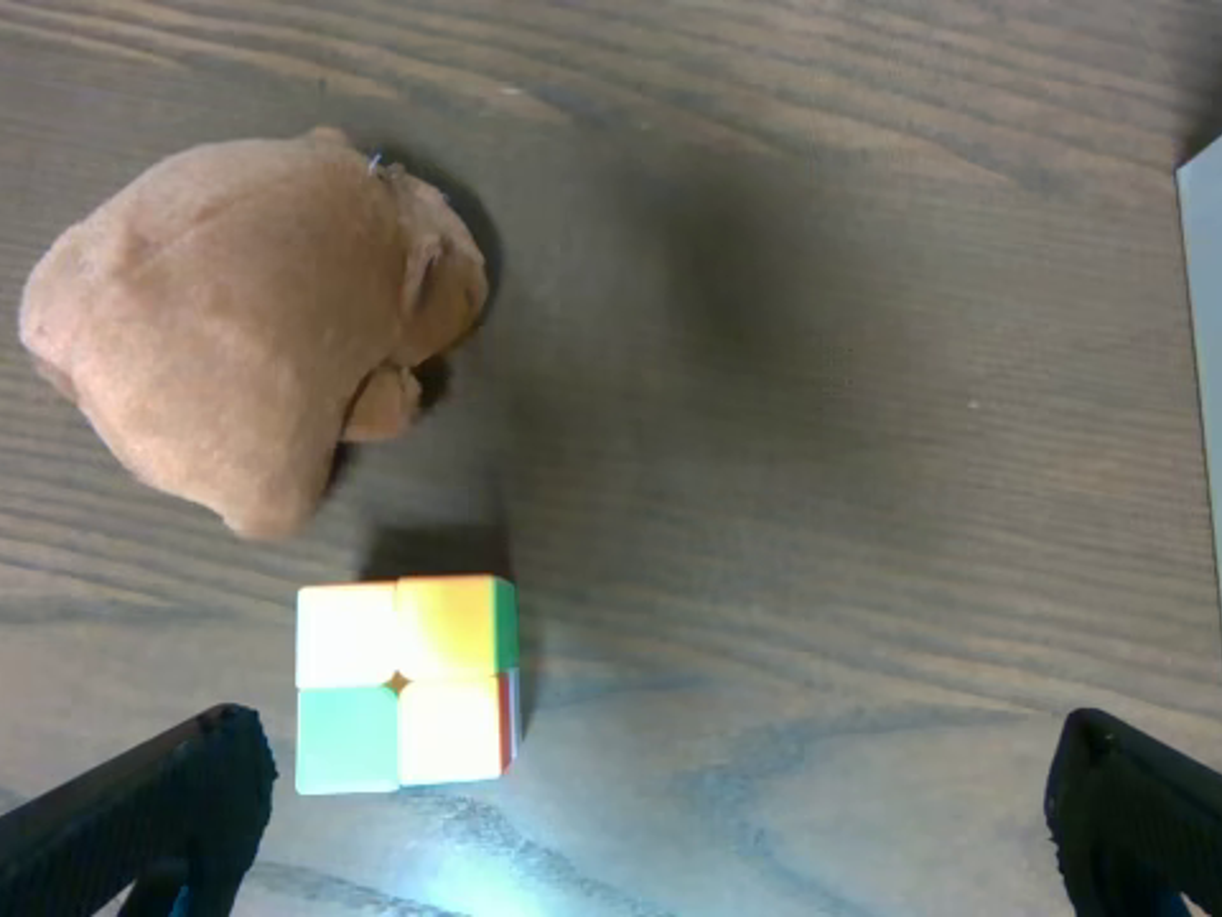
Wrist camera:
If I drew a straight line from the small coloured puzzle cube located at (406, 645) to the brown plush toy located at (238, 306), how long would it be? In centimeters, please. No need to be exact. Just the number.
9
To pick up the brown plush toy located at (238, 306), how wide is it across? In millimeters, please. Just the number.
99
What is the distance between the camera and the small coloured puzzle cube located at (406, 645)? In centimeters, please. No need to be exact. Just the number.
20
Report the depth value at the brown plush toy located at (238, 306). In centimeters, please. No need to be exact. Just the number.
19
